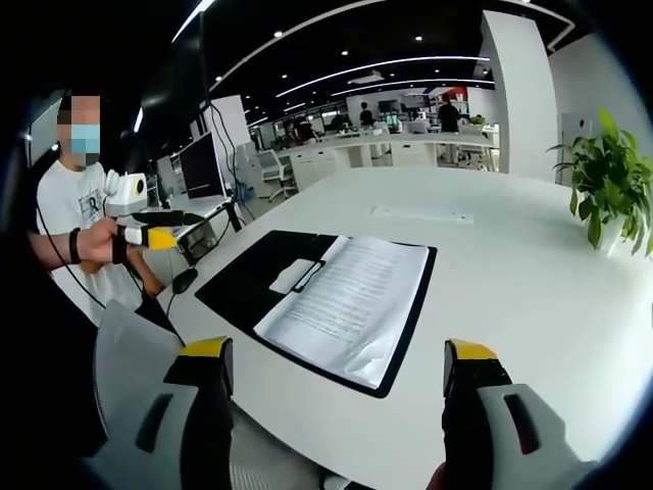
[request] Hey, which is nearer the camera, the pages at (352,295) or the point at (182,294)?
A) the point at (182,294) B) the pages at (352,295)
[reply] B)
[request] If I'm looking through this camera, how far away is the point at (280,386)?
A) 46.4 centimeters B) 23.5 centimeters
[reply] B)
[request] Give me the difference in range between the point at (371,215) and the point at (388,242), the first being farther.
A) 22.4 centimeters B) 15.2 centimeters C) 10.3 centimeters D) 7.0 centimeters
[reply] B)
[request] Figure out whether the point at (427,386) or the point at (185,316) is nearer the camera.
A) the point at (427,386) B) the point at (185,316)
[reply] A)
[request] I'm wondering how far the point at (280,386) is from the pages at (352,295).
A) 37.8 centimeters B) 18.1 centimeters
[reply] B)
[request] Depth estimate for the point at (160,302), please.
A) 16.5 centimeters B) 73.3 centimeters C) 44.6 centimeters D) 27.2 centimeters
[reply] C)
